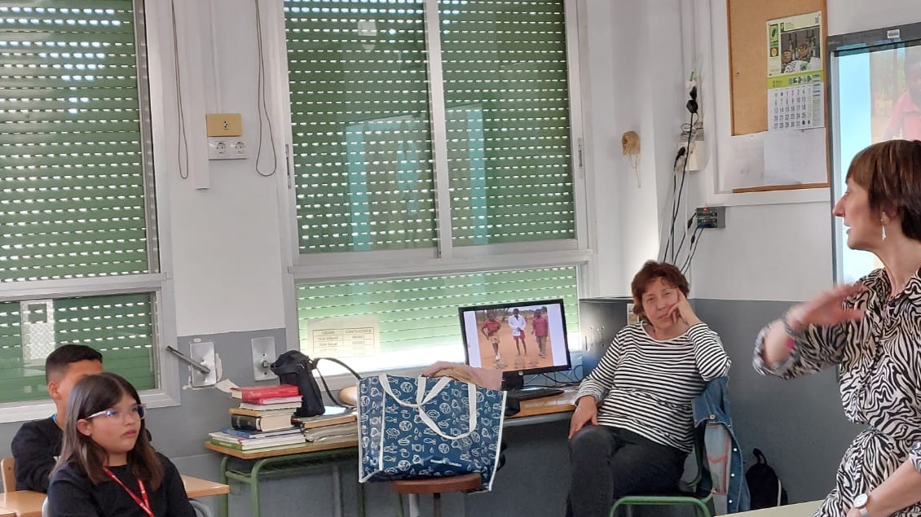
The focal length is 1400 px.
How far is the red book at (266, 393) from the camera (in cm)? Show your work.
Opposite edges: (233, 396), (299, 393)
Physical size ≈ 24.2 cm
Apparent size = √((299 − 233)² + (396 − 393)²) = 66 px
Distance = focal length × physical size / apparent size = 1400 × 24.2 / 66 = 513.3 cm
